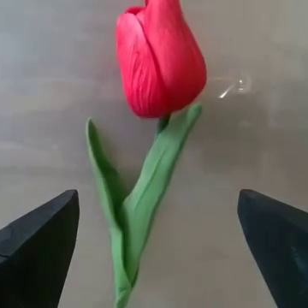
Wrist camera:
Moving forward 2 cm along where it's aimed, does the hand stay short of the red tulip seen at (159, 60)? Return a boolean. false
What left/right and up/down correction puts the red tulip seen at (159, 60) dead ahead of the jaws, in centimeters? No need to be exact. left 0 cm and up 5 cm
